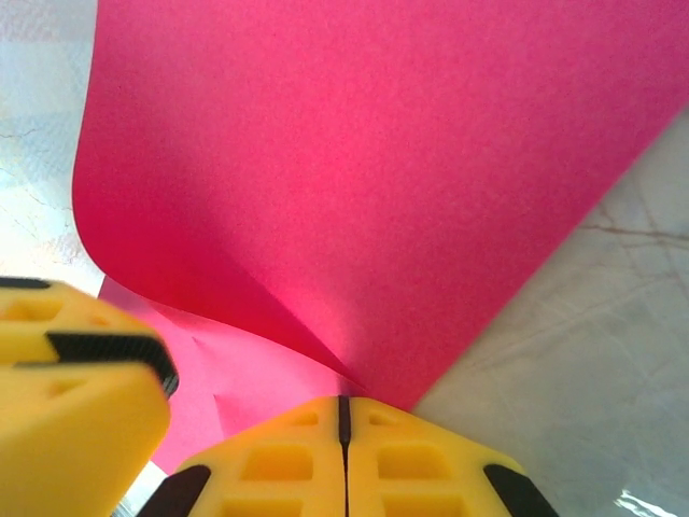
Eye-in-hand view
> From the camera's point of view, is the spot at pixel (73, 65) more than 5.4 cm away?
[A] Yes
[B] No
A
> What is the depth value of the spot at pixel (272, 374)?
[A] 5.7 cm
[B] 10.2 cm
B
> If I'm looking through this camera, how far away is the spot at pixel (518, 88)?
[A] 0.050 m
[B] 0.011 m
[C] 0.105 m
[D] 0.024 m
A
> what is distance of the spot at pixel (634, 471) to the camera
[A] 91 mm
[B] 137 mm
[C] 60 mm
C
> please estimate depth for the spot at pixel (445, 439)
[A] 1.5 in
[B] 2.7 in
B
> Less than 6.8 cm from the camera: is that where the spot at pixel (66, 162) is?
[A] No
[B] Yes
A
